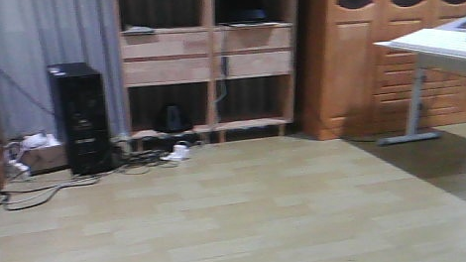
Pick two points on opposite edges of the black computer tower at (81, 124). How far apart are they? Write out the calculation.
Actual span ~ 66.9 cm
Endpoints: (73, 63), (89, 173)
Span in the image = sqrt((89 - 73)**2 + (173 - 63)**2) = 111 px
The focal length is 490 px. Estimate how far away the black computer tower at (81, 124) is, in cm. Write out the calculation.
Distance from the camera = focal length * actual span / span in the image = 490 * 66.9 / 111 = 295.3 cm
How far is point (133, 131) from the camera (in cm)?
337.3
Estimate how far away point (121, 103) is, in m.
3.474
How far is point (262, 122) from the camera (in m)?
3.473
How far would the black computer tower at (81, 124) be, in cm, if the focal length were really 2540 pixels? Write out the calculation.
Distance from the camera = focal length * actual span / span in the image = 2540 * 66.9 / 111 = 1530.9 cm
